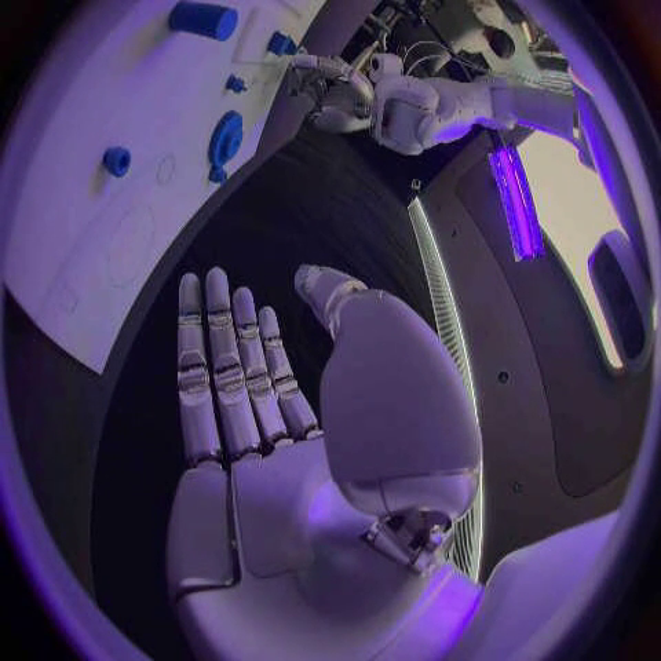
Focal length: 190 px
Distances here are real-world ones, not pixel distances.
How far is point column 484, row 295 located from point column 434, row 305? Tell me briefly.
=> I'd say 68 centimeters.
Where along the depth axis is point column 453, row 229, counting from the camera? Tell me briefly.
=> That's 201 centimeters.
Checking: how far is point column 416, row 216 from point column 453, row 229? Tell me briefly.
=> My estimate is 97 centimeters.
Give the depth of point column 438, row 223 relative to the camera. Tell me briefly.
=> The camera is 230 centimeters from point column 438, row 223.
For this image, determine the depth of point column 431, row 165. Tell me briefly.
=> Approximately 242 centimeters.
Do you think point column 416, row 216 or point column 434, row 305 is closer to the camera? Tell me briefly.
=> Should be point column 434, row 305.
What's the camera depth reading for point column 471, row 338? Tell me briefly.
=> Approximately 152 centimeters.
